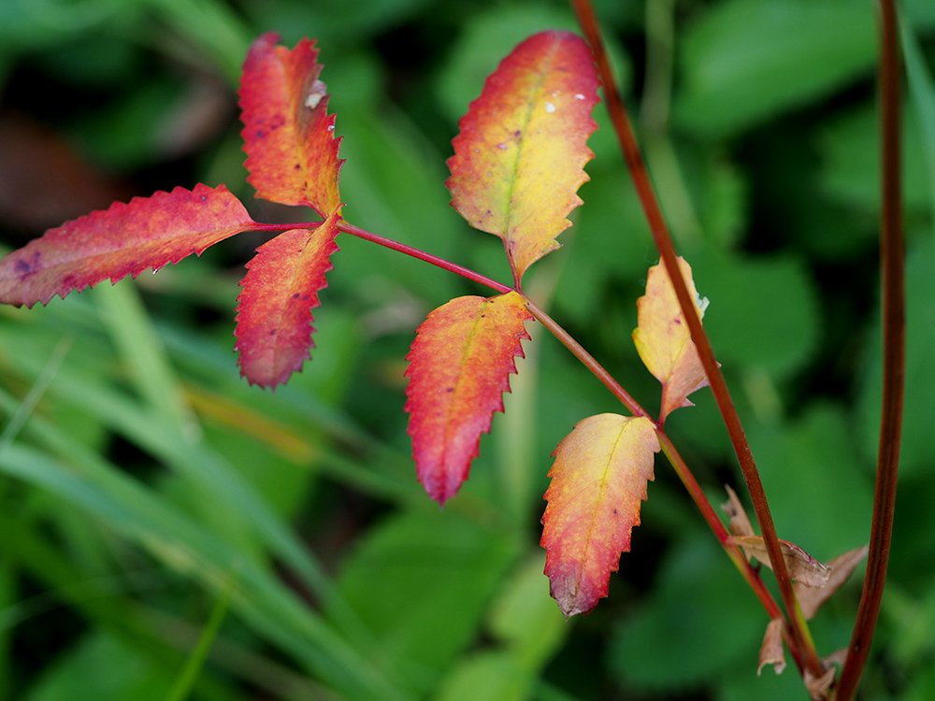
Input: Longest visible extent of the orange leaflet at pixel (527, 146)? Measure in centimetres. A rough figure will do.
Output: Somewhere around 3 centimeters.
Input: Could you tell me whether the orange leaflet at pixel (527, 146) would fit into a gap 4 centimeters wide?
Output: yep
